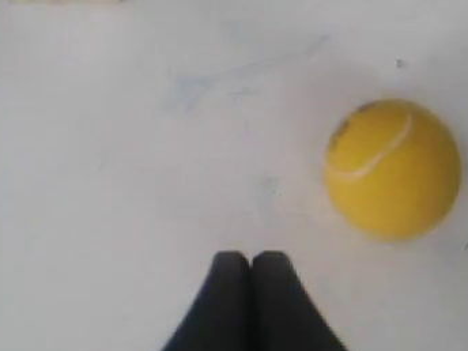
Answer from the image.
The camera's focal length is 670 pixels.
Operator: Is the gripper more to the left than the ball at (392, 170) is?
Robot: Yep
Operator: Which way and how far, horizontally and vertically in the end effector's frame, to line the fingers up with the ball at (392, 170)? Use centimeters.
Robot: Move 6.1 centimeters to the right and 4.3 centimeters down.
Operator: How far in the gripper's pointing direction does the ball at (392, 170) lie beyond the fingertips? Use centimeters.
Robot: I'd say 14.9 centimeters.
